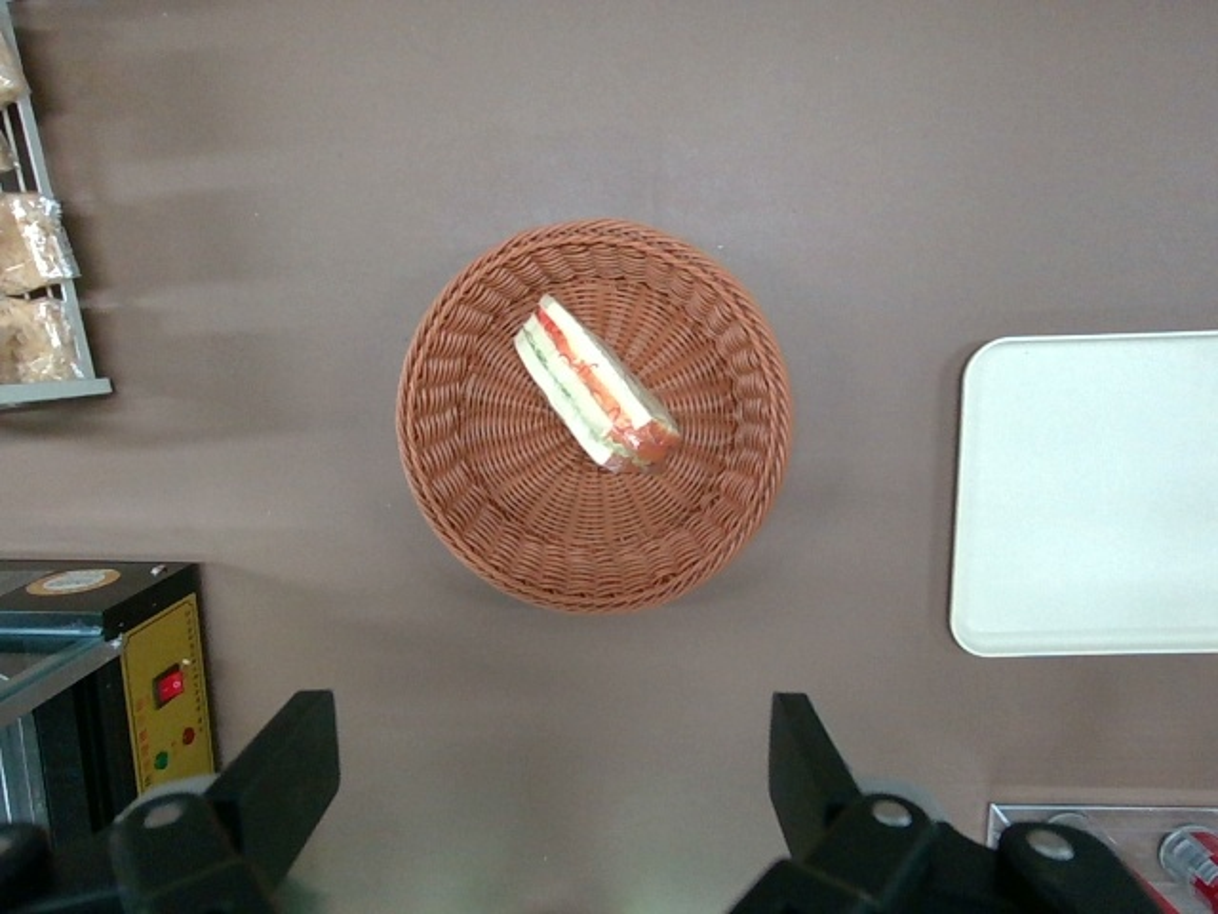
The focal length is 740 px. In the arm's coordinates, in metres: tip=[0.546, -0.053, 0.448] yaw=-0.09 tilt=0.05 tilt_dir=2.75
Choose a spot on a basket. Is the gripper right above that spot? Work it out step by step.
Basket: pixel (450, 486)
Spot straight below the gripper: (621, 448)
Offset right in the picture ≈ -0.134 m
Offset up in the picture ≈ -0.026 m
Picture right, in the arm's axes = (cos(yaw), sin(yaw)) = (cos(-0.09), sin(-0.09)) = (0.996, -0.090)
Picture up, in the arm's axes = (-sin(yaw), cos(yaw)) = (0.090, 0.996)
Move = offset right · picture right + offset up · picture up = -0.134 · (0.996, -0.090) + (-0.026) · (0.090, 0.996) = (-0.136, -0.014) m
New position = tip + move = (0.546, -0.053) + (-0.136, -0.014) = (0.410, -0.067) m
Length of the move = √((-0.136)² + (-0.014)²) = 0.137 m
Lined up (within 0.02 m)? 0.137 ≥ 0.02, so no
